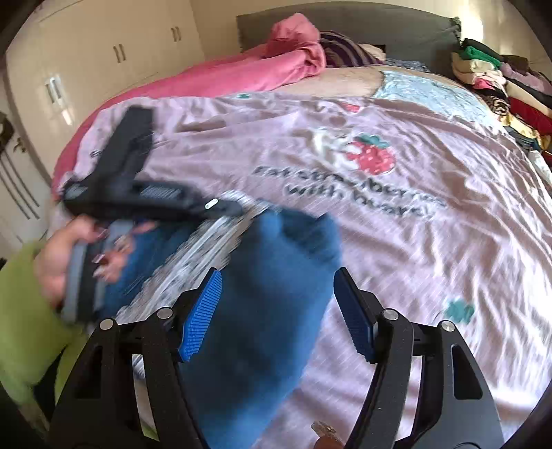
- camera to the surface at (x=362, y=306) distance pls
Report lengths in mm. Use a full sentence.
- The distance between the lens and the surface at (x=362, y=306) is 78 mm.
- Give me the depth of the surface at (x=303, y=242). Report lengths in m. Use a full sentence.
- The camera sees the surface at (x=303, y=242) at a depth of 0.180 m.
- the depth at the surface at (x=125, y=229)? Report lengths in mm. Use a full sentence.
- The range from the camera to the surface at (x=125, y=229) is 155 mm.
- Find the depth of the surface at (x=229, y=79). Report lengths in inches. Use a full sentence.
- Looking through the camera, the surface at (x=229, y=79) is about 24.3 in away.
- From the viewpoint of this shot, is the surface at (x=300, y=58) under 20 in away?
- No.
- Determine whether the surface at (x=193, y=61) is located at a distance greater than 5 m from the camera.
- No.
